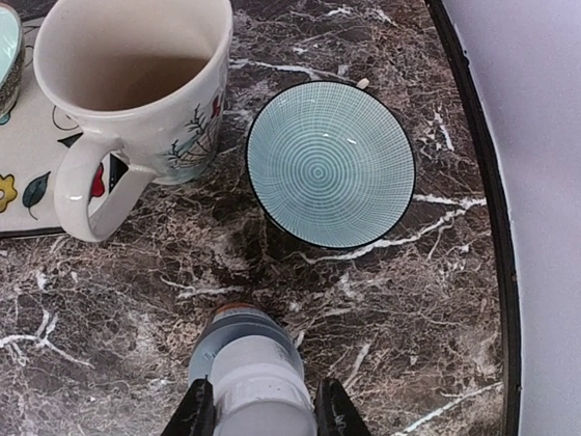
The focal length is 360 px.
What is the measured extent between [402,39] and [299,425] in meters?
0.348

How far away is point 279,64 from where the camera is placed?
28.7 centimetres

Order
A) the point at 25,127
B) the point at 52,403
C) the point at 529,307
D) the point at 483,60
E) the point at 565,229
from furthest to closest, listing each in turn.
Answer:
the point at 483,60 → the point at 529,307 → the point at 565,229 → the point at 25,127 → the point at 52,403

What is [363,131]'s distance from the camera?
9.71 inches

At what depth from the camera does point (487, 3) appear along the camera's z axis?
1.084ft

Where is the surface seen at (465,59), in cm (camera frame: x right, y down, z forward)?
(22.0, -19.4, 37.6)

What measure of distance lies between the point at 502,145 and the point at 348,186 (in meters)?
0.232

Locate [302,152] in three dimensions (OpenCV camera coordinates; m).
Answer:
(0.009, -0.047, 0.249)

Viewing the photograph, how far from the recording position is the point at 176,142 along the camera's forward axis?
0.550ft

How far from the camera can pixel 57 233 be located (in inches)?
8.70

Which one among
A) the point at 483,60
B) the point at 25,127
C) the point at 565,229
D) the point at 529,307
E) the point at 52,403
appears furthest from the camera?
the point at 483,60

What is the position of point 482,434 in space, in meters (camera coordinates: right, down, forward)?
(0.189, 0.207, 0.266)

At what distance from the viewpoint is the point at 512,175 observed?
34.2 centimetres

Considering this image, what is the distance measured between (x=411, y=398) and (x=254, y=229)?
19.1cm

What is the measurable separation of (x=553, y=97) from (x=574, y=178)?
0.082m

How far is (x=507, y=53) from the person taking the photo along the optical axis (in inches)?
12.58

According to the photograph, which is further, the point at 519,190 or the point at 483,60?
the point at 483,60

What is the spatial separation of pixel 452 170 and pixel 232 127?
19.8 centimetres

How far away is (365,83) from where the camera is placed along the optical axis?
0.291 m

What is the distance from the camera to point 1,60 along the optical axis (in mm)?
200

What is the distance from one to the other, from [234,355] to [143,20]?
0.168 meters

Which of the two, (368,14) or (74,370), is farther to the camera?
(368,14)

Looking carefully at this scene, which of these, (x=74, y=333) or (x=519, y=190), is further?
(x=519, y=190)
